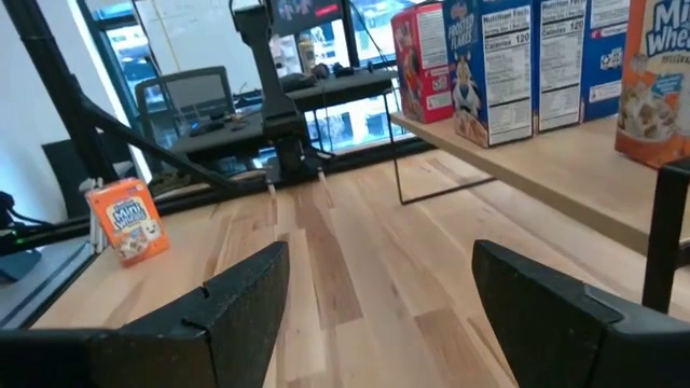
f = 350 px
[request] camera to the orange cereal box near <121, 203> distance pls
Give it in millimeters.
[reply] 523 mm.
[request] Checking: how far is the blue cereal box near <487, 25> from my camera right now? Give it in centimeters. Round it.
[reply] 25 cm.
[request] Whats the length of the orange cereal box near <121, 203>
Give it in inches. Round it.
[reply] 5 in.
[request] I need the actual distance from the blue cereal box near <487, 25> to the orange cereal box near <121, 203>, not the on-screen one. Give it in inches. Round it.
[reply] 21 in.
